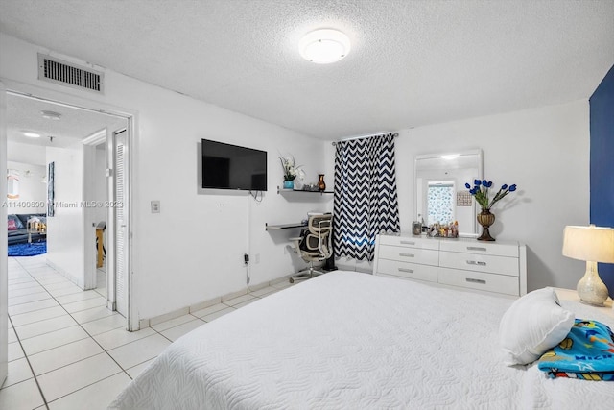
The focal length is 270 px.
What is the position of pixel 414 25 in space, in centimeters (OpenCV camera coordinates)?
(68, -114, 172)

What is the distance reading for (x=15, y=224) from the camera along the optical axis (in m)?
6.64

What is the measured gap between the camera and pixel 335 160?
15.8ft

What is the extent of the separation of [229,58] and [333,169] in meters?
3.02

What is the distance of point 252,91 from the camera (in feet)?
9.09

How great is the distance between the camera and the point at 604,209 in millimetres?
2342

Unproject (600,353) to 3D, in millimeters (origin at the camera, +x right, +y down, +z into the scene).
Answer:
(1032, 523, 956)

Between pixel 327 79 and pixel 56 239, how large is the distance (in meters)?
5.21

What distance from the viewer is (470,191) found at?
3.39 meters

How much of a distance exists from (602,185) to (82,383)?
4.38m

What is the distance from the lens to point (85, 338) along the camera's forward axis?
94.0 inches

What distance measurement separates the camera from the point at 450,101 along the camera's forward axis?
9.81 ft

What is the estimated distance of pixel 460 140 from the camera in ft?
12.1

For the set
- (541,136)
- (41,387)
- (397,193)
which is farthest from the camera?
(397,193)

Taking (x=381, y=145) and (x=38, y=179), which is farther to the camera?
(x=38, y=179)

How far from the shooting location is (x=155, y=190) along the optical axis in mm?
2654

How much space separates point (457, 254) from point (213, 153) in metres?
3.05

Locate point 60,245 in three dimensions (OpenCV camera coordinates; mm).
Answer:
(-4001, 655, 4414)

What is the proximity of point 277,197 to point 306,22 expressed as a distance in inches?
103

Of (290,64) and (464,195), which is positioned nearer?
(290,64)

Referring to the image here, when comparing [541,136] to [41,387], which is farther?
[541,136]

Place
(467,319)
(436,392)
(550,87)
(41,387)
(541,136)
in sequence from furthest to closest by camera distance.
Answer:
(541,136)
(550,87)
(41,387)
(467,319)
(436,392)

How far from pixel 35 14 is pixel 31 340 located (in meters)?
2.53
